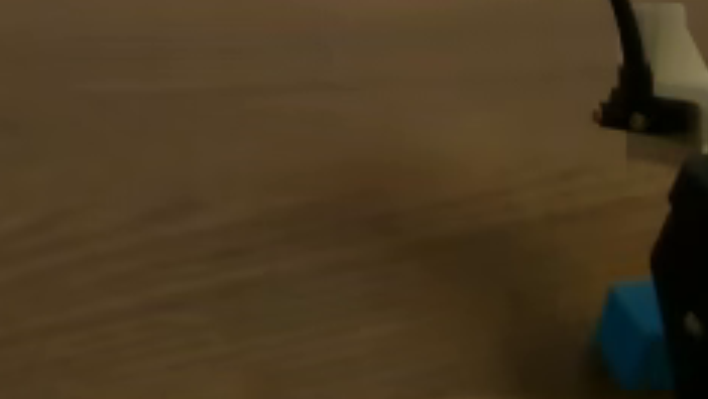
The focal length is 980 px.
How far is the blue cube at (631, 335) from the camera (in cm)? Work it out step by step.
Real size ~ 3.7 cm
Endpoints: (623, 281), (639, 389)
Apparent size = sqrt((639 - 623)**2 + (389 - 281)**2) = 109 px
Distance = focal length * real size / apparent size = 980 * 3.7 / 109 = 33.3 cm
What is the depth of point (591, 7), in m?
0.64
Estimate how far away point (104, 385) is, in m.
0.33
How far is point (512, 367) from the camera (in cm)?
35.1
